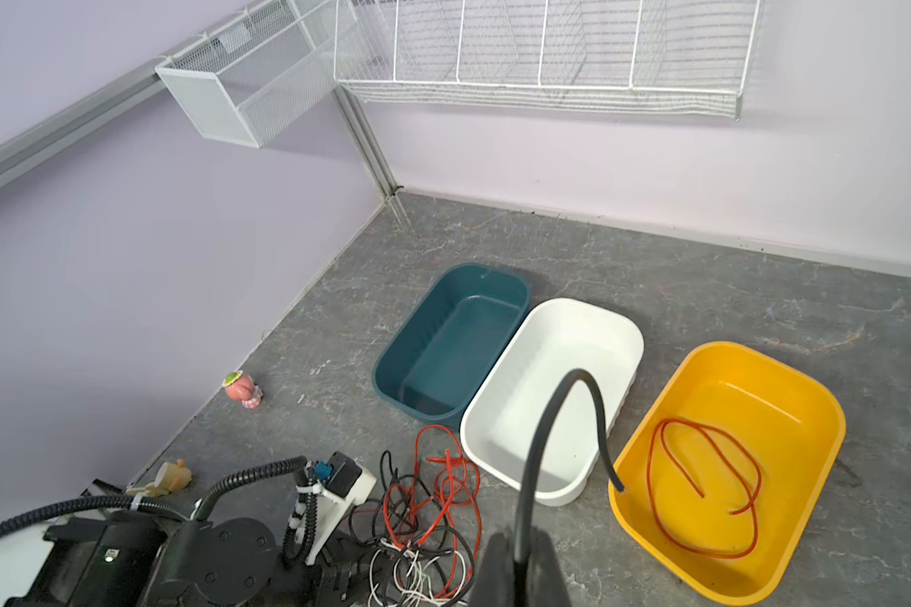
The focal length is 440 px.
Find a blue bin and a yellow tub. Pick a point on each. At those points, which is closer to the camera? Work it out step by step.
Blue bin: at (436, 363), depth ≈ 68.1 cm
Yellow tub: at (734, 390), depth ≈ 54.7 cm
Comparison: 54.7 < 68.1
Closer: yellow tub
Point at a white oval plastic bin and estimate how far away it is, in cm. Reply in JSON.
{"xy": [571, 335], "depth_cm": 64.6}
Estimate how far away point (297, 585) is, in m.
0.410
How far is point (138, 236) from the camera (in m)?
0.662
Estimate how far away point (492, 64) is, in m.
0.710
